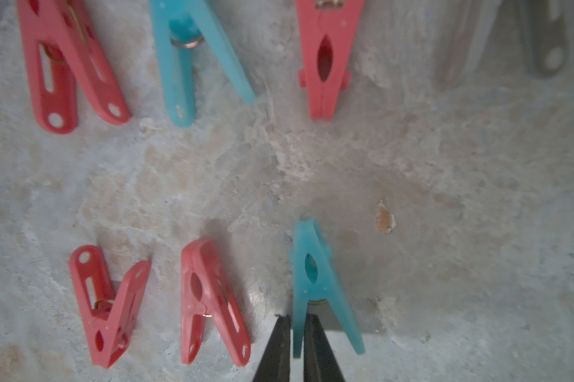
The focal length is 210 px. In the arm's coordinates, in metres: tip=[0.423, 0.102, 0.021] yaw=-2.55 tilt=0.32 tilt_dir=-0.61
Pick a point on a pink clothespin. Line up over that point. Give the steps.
Pink clothespin: at (58, 35)
Going straight down, the gripper lands at: (298, 324)
Gap right in the picture: about -0.080 m
Gap up in the picture: about 0.105 m
Picture right, in the arm's axes = (cos(yaw), sin(yaw)) = (cos(-2.55), sin(-2.55)) = (-0.830, -0.558)
Picture up, in the arm's axes = (-sin(yaw), cos(yaw)) = (0.558, -0.830)
Move = gap right * picture right + gap up * picture up = -0.080 * (-0.830, -0.558) + 0.105 * (0.558, -0.830) = (0.125, -0.043) m
New position = tip + move = (0.423, 0.102) + (0.125, -0.043) = (0.548, 0.059) m
Length of the move = sqrt(0.125^2 + (-0.043)^2) = 0.132 m
Already lined up (within 0.02 m)? 0.132 >= 0.02, so no
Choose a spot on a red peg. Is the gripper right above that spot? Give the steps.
Red peg: at (109, 316)
Going straight down, the gripper lands at: (298, 324)
Gap right in the picture: about -0.083 m
Gap up in the picture: about 0.002 m
Picture right, in the arm's axes = (cos(yaw), sin(yaw)) = (cos(-2.55), sin(-2.55)) = (-0.830, -0.558)
Picture up, in the arm's axes = (-sin(yaw), cos(yaw)) = (0.558, -0.830)
Move = gap right * picture right + gap up * picture up = -0.083 * (-0.830, -0.558) + 0.002 * (0.558, -0.830) = (0.070, 0.045) m
New position = tip + move = (0.423, 0.102) + (0.070, 0.045) = (0.493, 0.147) m
Length of the move = sqrt(0.070^2 + 0.045^2) = 0.083 m
Lined up (within 0.02 m)? 0.083 >= 0.02, so no
